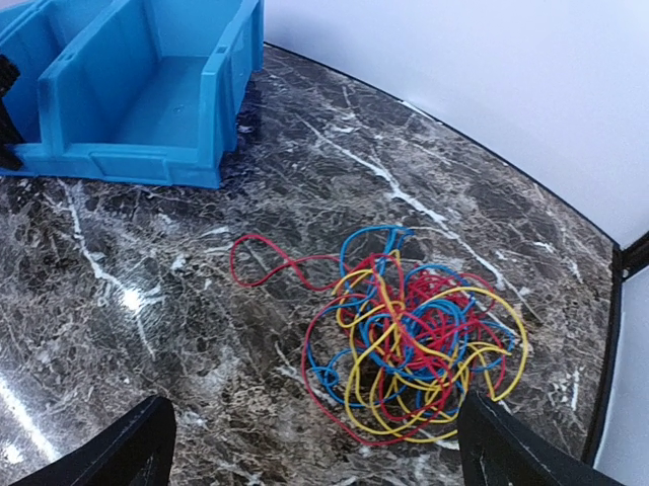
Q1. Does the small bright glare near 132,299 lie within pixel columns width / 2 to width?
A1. No

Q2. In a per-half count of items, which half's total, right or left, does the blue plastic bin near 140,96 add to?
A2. Left

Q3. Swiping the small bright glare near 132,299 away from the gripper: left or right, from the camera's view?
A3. Left

